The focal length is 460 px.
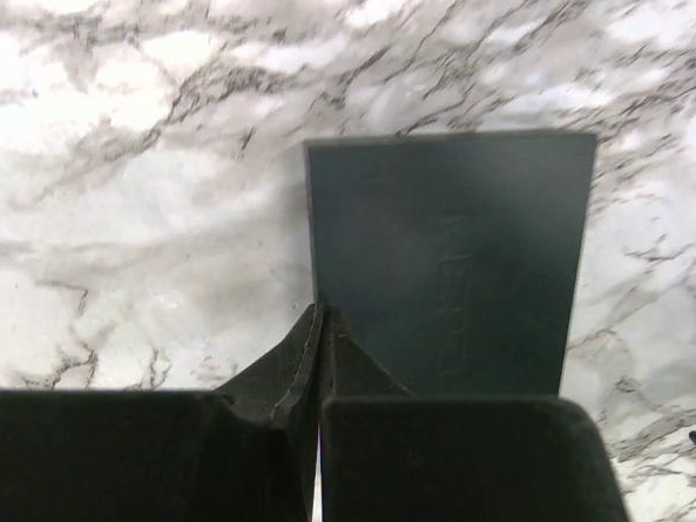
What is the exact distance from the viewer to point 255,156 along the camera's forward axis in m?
0.16

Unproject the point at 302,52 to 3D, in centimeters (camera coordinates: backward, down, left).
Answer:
(-15.5, -7.1, 1.6)

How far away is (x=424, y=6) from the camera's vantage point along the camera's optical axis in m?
0.15

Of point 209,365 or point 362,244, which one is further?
point 209,365

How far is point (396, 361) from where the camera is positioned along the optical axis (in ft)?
0.56

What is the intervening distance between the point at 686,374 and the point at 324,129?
22.2cm

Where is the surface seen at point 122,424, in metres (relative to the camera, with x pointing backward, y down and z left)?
(-0.032, 0.011, 0.016)

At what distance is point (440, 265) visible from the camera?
0.527ft

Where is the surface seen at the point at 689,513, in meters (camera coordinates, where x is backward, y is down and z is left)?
(-0.275, 0.151, -0.205)

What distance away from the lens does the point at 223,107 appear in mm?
157

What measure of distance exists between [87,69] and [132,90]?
0.047 ft

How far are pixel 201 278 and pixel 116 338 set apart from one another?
0.04 m

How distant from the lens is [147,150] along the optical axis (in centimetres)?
15.8

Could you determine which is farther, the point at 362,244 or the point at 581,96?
the point at 581,96

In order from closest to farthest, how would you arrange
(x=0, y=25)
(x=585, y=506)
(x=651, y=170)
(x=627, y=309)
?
1. (x=585, y=506)
2. (x=0, y=25)
3. (x=651, y=170)
4. (x=627, y=309)

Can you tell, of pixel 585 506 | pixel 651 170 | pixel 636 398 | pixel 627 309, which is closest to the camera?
pixel 585 506

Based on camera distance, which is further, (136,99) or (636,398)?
(636,398)

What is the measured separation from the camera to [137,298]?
0.17 meters

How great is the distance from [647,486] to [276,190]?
266 millimetres

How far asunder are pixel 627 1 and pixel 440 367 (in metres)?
0.15

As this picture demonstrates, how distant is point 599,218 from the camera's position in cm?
19.5

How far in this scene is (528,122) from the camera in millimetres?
175
